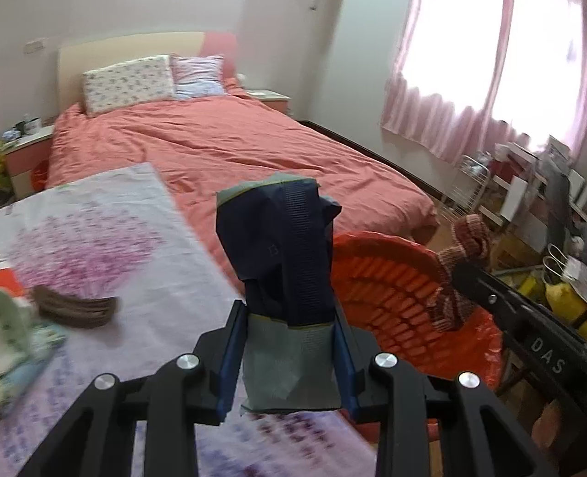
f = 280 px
**I want to know how far the point at (283, 132) is from the camera. In cm, please.**
142.5 centimeters

**Depth estimate for the point at (429, 219), please. In cm, please.**
115.2 centimeters

**Which is more close to camera, the point at (222, 148) or the point at (475, 385)?**
the point at (475, 385)

**Let me know the depth of the point at (303, 70). In cm, please.**
267.5 centimeters

**does the point at (253, 206) sit closer to the lens than the point at (427, 83) does
(Y/N)**
Y

**Tell me the distance between the point at (283, 132) and the point at (222, 148). In cm, please.**
40.0 centimeters

**Any idea how far the point at (429, 219) is from the point at (427, 83) in cm?**
153.9 centimeters

